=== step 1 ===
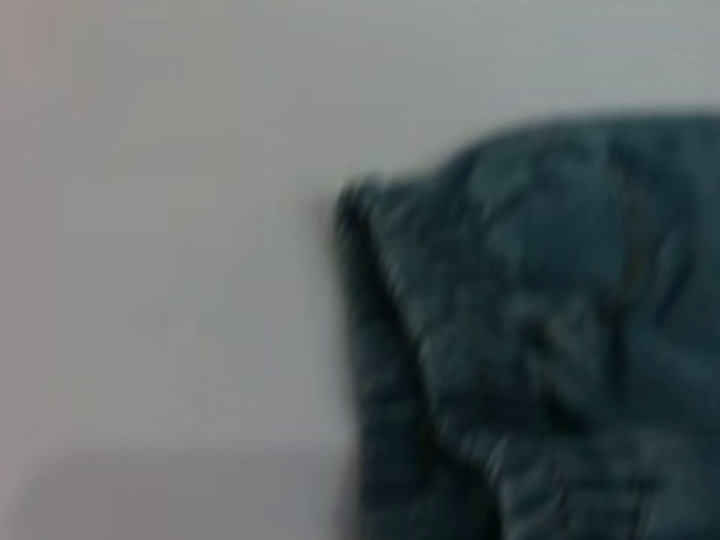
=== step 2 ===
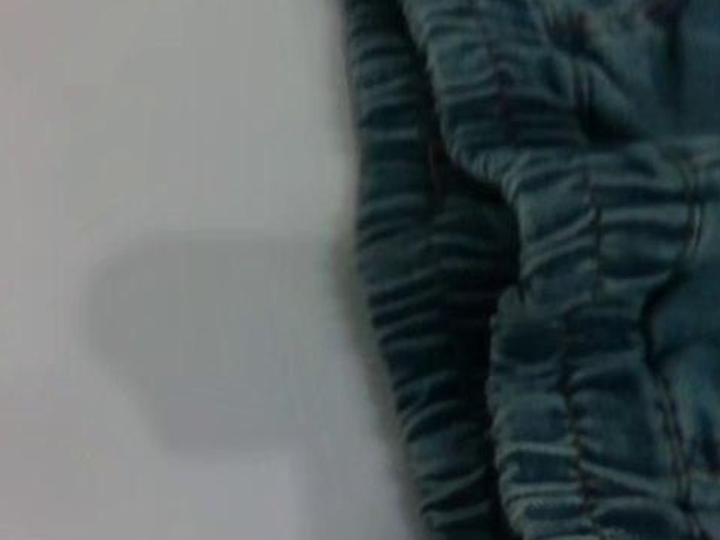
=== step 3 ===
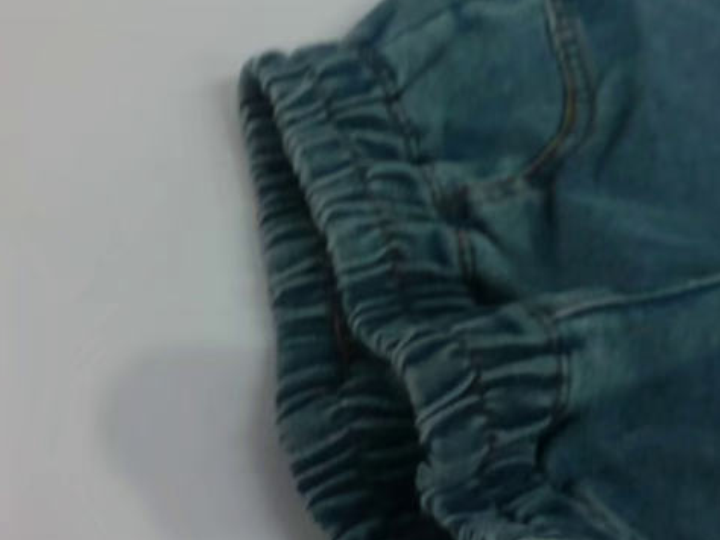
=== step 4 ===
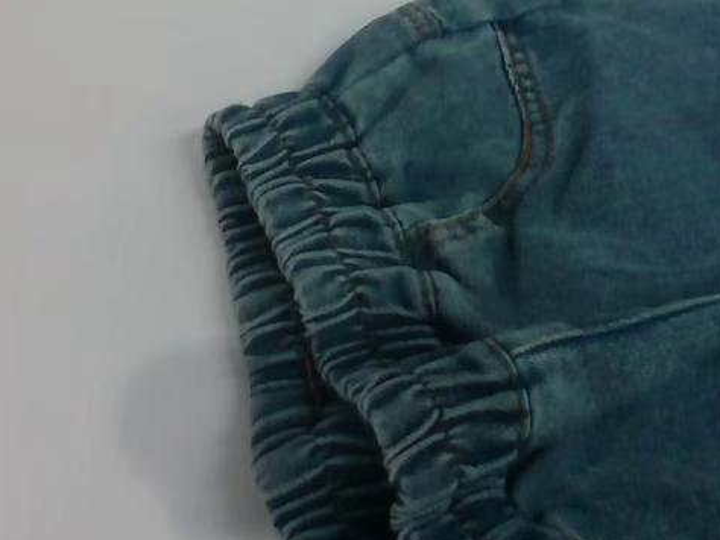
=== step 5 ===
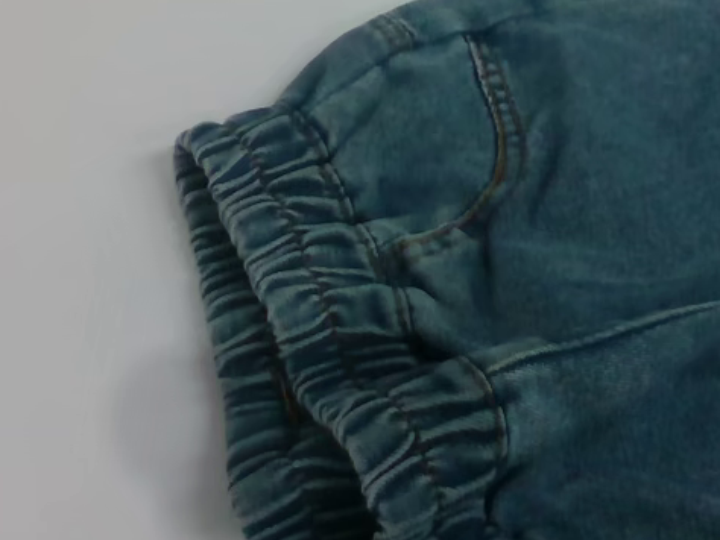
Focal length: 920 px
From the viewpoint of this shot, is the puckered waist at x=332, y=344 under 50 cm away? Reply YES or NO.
YES
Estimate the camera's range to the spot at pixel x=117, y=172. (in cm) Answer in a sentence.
The depth is 30.1 cm.
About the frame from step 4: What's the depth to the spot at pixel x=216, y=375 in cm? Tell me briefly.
Estimated at 27.3 cm.
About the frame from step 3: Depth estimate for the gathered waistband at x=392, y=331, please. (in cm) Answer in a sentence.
It's about 24.2 cm away.
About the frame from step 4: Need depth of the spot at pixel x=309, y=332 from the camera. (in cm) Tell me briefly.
Somewhere near 26.2 cm.
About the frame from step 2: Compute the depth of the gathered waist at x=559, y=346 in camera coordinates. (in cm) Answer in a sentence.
The depth is 21.4 cm.
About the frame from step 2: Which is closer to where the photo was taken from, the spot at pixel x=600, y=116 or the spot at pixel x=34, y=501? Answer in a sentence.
That would be the spot at pixel x=34, y=501.
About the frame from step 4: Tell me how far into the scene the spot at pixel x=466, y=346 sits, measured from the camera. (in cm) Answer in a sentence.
It's about 25.6 cm away.
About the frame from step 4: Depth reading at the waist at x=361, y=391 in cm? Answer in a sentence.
Its depth is about 24.1 cm.
